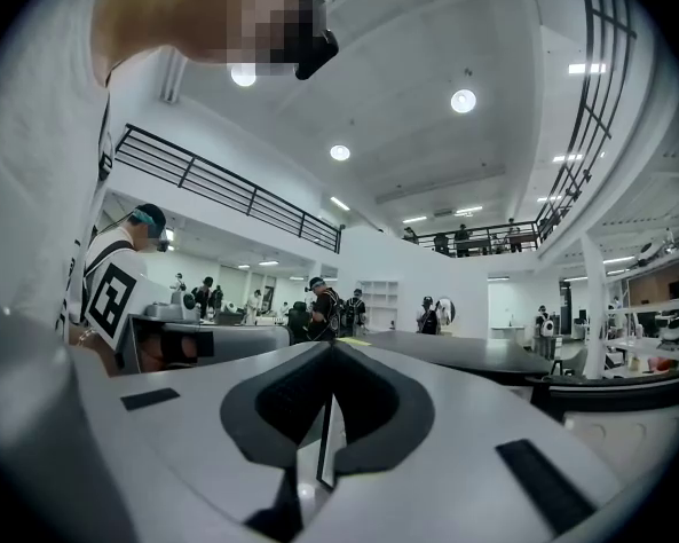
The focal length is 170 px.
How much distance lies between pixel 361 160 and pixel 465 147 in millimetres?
3018

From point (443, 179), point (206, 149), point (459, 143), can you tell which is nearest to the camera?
point (206, 149)

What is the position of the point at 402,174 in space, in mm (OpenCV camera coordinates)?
(2085, -3123, 4968)

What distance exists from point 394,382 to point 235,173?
4.357m

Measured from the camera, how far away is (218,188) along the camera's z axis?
285.6cm

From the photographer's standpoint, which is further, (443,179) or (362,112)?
(443,179)

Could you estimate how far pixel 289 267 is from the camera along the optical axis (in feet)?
17.905

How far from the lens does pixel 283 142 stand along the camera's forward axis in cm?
379.2

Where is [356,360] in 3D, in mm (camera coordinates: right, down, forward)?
(9, 48, 88)

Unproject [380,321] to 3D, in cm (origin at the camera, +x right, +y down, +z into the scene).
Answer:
(94.2, 114.5, 386.0)

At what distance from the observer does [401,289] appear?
380.2cm

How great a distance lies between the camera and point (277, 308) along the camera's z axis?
5.652 meters

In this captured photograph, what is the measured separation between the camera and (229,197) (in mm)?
3064

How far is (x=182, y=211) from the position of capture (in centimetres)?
235.7

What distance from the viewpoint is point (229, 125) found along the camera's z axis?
2.787 metres

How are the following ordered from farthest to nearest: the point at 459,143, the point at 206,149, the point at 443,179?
the point at 443,179 > the point at 459,143 > the point at 206,149

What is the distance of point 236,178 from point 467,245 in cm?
617.2

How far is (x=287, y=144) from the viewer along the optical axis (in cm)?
388.5

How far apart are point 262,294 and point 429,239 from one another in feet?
19.583

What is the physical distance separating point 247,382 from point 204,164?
4242 mm

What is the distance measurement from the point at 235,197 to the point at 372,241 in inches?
141.25

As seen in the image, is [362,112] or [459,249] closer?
[362,112]
